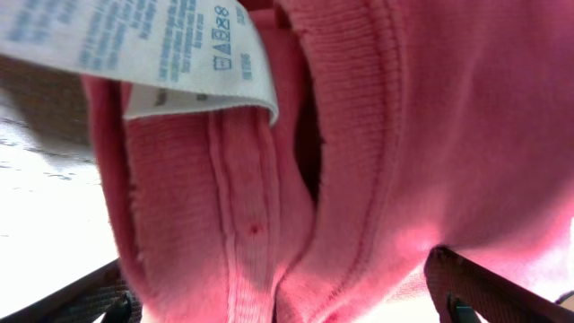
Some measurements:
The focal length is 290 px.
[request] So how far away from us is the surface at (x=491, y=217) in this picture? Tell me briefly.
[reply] It's roughly 106 millimeters from the lens.
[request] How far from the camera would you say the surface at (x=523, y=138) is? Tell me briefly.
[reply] About 100 millimeters.
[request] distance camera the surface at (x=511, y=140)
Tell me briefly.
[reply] The camera is 99 millimeters from the surface at (x=511, y=140).
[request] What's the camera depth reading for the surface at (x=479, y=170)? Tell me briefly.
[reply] It's roughly 99 millimeters from the lens.
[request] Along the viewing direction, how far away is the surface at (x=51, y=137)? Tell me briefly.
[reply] Roughly 90 millimeters.
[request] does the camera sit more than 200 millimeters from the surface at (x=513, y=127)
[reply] No.
